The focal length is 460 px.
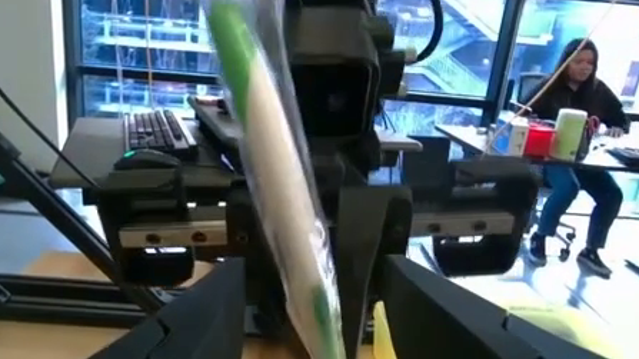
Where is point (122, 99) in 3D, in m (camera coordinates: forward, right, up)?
(3.304, -1.452, 0.589)

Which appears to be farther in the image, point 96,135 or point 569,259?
point 569,259

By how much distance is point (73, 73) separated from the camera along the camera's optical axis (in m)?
3.192

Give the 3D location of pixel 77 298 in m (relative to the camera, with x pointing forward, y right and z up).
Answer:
(0.536, -0.295, -0.145)

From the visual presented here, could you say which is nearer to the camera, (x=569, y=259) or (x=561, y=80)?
(x=561, y=80)

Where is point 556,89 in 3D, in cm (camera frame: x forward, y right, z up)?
(264.4, 127.8, 48.6)

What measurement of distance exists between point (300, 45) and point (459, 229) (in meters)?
0.104

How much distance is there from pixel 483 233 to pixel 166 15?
342.8 cm

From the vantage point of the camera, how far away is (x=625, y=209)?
12.565 ft

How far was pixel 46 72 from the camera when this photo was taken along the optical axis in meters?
2.939

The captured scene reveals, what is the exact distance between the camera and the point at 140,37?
322.9cm

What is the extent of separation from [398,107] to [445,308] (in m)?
3.584

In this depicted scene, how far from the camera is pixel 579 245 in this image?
328.5 centimetres

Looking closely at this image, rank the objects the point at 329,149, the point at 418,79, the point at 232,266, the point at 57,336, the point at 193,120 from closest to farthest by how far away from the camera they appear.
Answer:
1. the point at 232,266
2. the point at 329,149
3. the point at 57,336
4. the point at 193,120
5. the point at 418,79

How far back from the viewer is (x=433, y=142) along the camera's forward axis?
3350 millimetres

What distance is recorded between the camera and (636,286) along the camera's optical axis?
288.6cm

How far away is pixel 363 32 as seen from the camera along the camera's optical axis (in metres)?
0.187

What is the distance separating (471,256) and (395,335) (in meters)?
0.136

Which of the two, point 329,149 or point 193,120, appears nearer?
point 329,149

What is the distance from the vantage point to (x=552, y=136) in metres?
2.186

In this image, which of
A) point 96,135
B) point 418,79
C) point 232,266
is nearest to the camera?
point 232,266

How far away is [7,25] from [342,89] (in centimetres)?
345.3

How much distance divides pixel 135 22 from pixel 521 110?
100.56 inches
